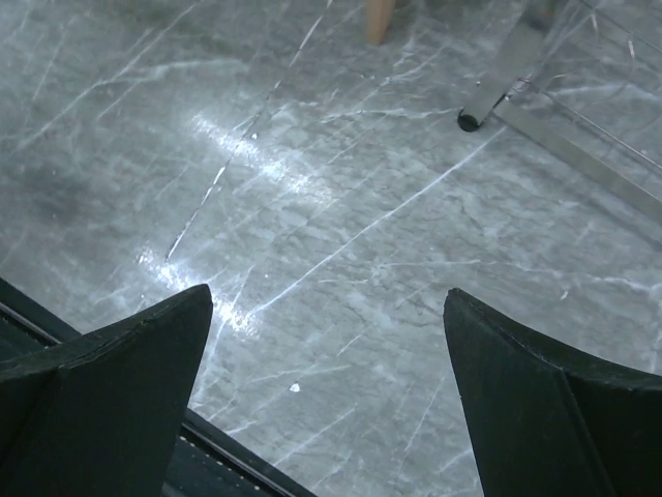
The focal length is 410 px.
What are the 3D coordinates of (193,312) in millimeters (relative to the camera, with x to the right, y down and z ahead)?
(-47, 22, 133)

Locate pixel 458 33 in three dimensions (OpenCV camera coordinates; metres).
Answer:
(0.117, -0.207, 0.393)

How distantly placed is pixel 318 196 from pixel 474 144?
0.156m

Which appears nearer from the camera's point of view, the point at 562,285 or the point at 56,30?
the point at 562,285

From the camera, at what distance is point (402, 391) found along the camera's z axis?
1.228 ft

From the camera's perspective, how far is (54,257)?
403mm

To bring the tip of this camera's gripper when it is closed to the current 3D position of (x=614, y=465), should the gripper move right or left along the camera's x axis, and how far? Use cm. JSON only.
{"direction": "right", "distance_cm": 4.6}

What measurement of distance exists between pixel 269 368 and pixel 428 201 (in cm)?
21.7

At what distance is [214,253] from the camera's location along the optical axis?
15.49 inches

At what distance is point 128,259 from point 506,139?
1.257 ft

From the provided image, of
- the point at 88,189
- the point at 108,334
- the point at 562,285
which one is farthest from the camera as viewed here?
the point at 88,189

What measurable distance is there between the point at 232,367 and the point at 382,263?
6.80 inches

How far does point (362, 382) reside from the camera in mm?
377

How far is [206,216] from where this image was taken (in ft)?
1.300

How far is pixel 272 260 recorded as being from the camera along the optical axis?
1.278 feet

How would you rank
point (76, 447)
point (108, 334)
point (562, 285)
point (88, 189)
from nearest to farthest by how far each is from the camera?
point (76, 447) < point (108, 334) < point (562, 285) < point (88, 189)

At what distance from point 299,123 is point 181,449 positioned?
330 millimetres

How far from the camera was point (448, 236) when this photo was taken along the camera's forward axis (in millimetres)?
381

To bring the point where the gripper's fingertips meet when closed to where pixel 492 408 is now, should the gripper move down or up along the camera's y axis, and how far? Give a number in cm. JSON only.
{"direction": "down", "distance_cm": 2.2}

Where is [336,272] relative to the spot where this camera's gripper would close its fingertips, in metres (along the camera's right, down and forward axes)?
(0.003, 0.007, 0.236)

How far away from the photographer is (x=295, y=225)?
0.390 meters

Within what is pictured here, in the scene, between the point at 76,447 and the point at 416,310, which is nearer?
the point at 76,447

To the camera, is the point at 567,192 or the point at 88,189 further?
the point at 88,189

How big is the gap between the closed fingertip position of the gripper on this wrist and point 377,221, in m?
0.244

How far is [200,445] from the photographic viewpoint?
0.381 meters

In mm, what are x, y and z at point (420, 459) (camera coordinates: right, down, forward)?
(75, 194, 369)

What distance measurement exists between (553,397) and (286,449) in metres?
0.357
